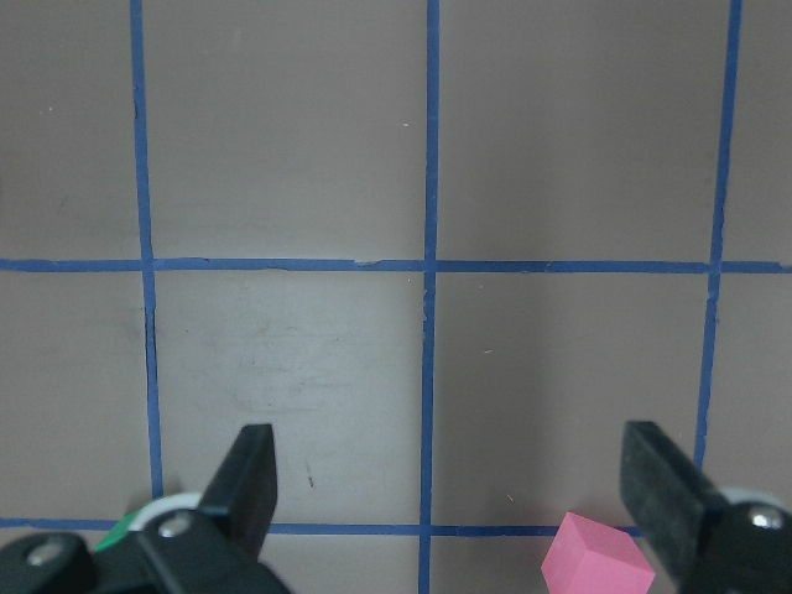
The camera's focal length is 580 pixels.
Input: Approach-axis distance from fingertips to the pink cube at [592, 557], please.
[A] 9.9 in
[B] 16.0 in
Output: A
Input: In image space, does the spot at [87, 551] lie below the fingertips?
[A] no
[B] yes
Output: B
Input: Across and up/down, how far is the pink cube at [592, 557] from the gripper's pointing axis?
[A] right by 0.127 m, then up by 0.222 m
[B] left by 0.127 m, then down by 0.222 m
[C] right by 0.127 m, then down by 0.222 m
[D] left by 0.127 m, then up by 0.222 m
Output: C
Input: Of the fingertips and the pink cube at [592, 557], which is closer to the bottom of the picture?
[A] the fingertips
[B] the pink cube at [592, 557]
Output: B
